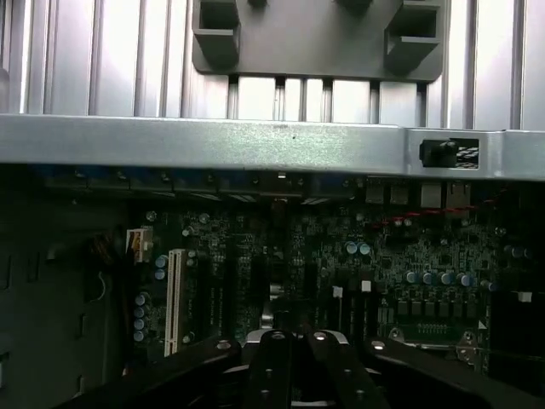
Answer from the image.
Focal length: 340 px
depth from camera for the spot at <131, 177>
0.151m
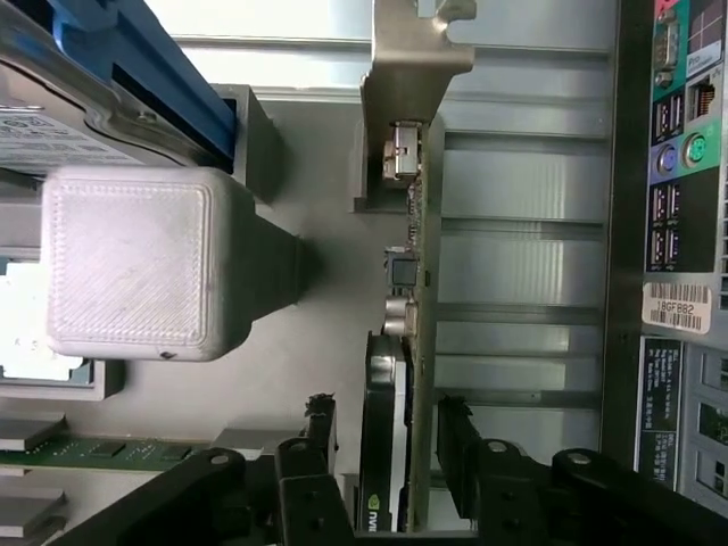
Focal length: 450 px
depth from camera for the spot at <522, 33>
0.206m
